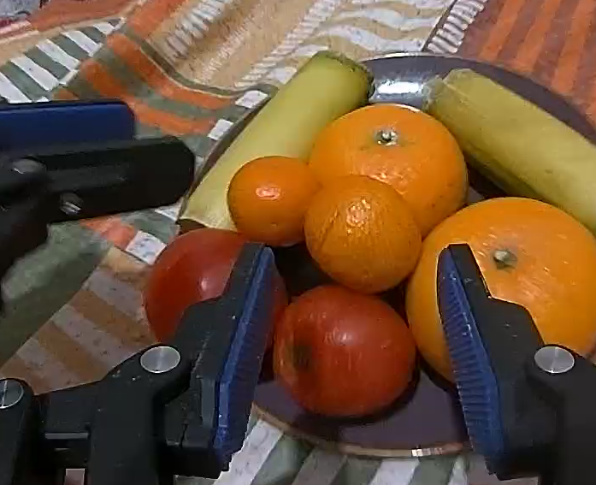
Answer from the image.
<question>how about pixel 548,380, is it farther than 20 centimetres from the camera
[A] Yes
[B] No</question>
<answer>[B] No</answer>
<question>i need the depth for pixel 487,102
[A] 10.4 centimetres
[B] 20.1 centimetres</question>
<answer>[B] 20.1 centimetres</answer>
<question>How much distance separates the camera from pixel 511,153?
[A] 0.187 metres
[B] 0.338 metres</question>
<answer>[A] 0.187 metres</answer>
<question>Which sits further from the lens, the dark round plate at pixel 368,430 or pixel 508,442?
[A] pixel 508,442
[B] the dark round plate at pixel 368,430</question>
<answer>[B] the dark round plate at pixel 368,430</answer>
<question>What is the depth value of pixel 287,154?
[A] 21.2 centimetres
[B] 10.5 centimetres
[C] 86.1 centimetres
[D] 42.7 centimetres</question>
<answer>[A] 21.2 centimetres</answer>
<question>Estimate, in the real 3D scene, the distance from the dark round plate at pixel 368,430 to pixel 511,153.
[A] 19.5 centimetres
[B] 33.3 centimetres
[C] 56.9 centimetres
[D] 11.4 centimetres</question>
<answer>[D] 11.4 centimetres</answer>
